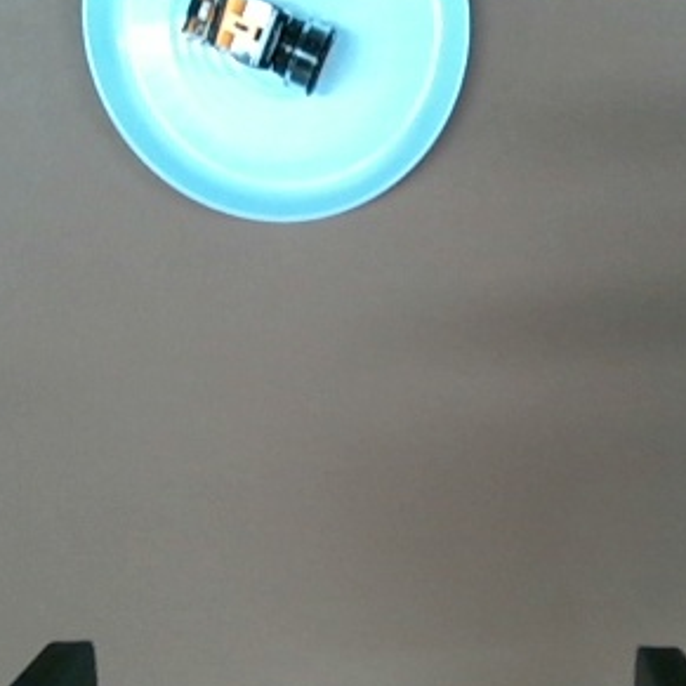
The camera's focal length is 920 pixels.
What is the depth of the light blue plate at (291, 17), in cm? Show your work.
Actual size ≈ 18.4 cm
Opposite edges: (83, 17), (467, 17)
Size in the image = 467 − 83 = 384 px
Depth = focal length × actual size / size in the image = 920 × 18.4 / 384 = 44.1 cm
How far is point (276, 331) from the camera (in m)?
0.50
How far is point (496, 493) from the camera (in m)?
0.53
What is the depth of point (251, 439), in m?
0.52
